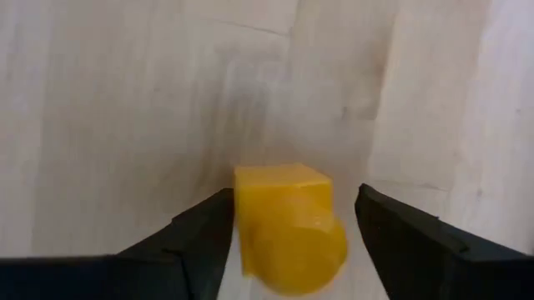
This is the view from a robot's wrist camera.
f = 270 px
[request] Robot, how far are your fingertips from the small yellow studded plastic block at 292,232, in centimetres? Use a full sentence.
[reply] The small yellow studded plastic block at 292,232 lies roughly 3.1 centimetres from the fingertips.
